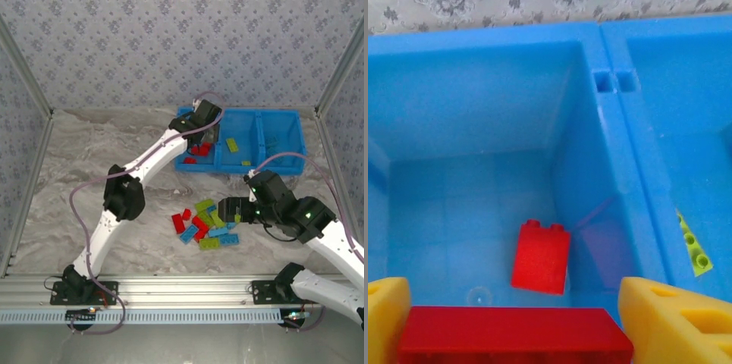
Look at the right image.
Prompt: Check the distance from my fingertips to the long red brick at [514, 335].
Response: Distance is 18 millimetres.

